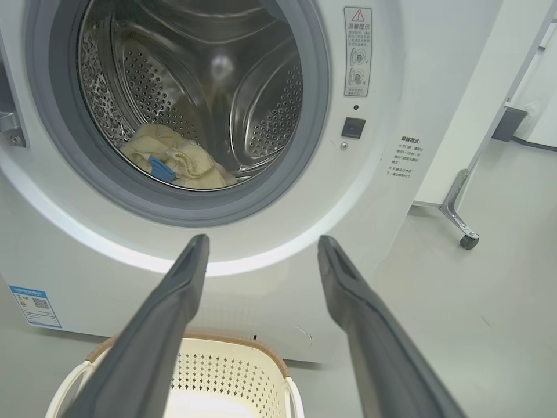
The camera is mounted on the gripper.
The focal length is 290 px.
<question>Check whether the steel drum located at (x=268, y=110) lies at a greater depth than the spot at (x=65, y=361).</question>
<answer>yes</answer>
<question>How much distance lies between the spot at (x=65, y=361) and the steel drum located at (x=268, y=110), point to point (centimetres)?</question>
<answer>around 64.9 centimetres</answer>
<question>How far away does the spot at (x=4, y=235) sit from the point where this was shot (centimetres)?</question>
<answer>around 36.9 centimetres</answer>
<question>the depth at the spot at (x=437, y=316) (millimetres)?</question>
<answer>around 741 millimetres</answer>
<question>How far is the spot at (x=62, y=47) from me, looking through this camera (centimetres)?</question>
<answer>around 29.0 centimetres</answer>
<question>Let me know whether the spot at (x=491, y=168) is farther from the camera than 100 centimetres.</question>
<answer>yes</answer>
